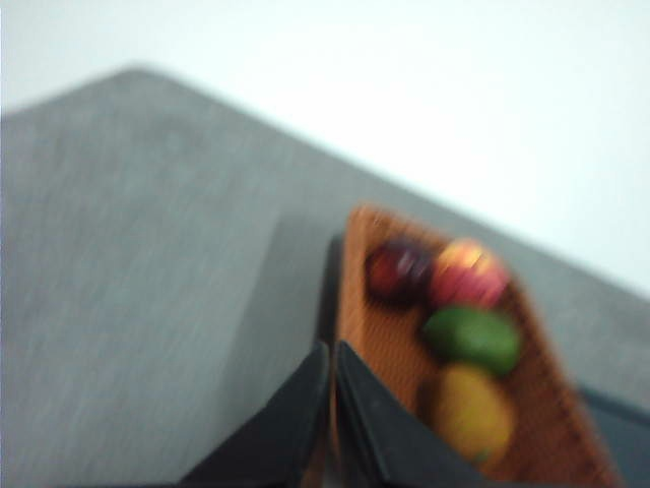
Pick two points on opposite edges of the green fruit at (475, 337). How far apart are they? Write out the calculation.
Actual size ≈ 7.8 cm
Edge pixels: (425, 322), (519, 351)
Apparent size = √((519 - 425)² + (351 - 322)²) = 98 px
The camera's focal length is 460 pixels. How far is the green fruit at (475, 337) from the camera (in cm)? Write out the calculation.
Distance from the camera = focal length · actual size / apparent size = 460 · 7.8 / 98 = 36.6 cm
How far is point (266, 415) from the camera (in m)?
0.085
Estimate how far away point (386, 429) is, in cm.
8.0
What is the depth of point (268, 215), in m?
0.500
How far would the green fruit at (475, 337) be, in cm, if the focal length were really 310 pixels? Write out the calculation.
Distance from the camera = focal length · actual size / apparent size = 310 · 7.8 / 98 = 24.7 cm
